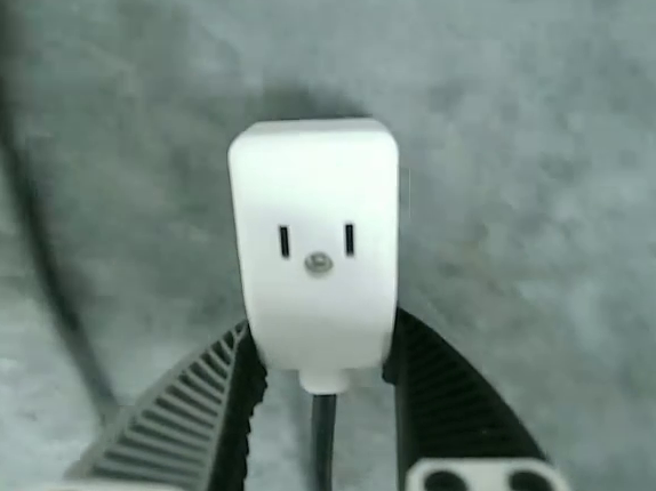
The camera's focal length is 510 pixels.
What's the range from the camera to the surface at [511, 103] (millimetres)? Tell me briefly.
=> In camera coordinates, the surface at [511, 103] has a depth of 104mm.
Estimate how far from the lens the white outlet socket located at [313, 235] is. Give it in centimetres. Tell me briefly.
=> From the viewpoint of this photo, the white outlet socket located at [313, 235] is 9.5cm away.
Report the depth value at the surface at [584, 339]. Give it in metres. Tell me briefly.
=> The distance between the lens and the surface at [584, 339] is 0.124m.
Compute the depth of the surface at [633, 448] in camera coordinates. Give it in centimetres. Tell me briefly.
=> From where the picture was taken, the surface at [633, 448] is about 13.6cm away.
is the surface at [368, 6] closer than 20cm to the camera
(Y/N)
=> Y.
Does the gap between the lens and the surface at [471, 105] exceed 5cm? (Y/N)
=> Y.
